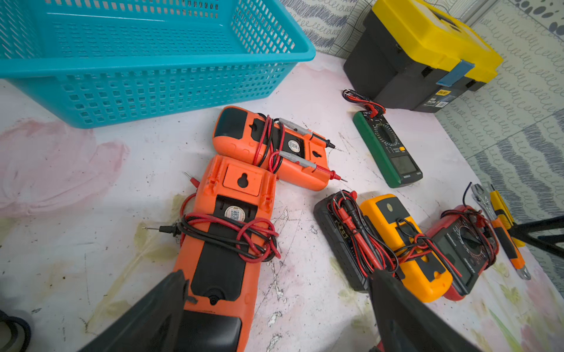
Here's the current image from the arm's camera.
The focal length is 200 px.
After the wrist spins the camera half a turn around its viewing axis, where would the orange-and-black multimeter located at 239,126 be relative to the orange multimeter located at 427,281: right or left?
=> right
From the camera's view, the space between the orange-and-black multimeter located at 239,126 and the orange multimeter located at 427,281 lies on which side of the orange multimeter located at 427,281, right or left?
=> left
